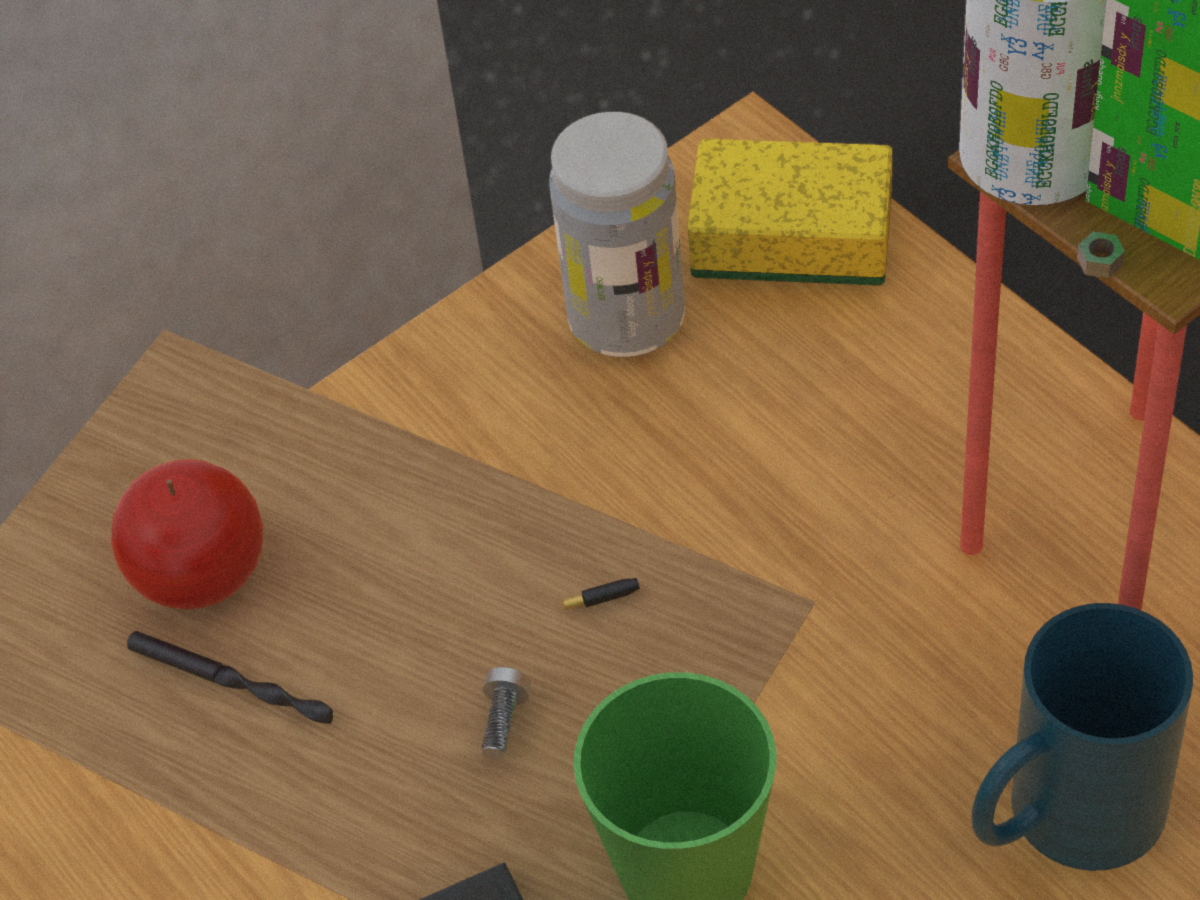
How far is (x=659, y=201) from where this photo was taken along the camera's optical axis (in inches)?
52.20

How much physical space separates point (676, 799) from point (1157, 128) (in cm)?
40.3

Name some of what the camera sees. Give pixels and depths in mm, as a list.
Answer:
- bolt (503,703): 1265 mm
- cup (678,785): 1222 mm

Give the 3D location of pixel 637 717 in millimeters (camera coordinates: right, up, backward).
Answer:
(17, -121, -1180)

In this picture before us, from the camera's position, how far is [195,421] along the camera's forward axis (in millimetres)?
1407

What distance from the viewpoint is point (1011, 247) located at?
225.0cm

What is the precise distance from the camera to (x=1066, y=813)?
117.2cm

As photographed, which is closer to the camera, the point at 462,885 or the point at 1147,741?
the point at 1147,741

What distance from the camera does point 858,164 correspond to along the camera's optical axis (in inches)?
56.24

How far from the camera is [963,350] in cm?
139.7

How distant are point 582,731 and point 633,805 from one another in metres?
0.079

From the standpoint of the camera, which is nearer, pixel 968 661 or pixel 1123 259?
pixel 1123 259

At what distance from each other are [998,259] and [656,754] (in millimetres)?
275

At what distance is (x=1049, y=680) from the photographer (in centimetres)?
119.3

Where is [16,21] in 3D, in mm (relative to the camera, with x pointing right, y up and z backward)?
(-357, 262, -1601)

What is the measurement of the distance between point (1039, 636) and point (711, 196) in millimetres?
373

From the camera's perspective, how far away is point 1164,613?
4.225 feet

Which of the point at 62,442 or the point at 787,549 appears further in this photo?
the point at 62,442
